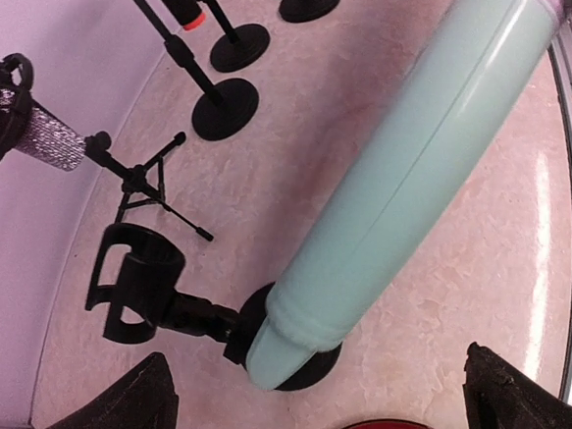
the tripod stand at 96,144 axial distance ahead of gripper	0.253m
the tripod stand at 96,144 lateral offset from jaws	Left 0.235m
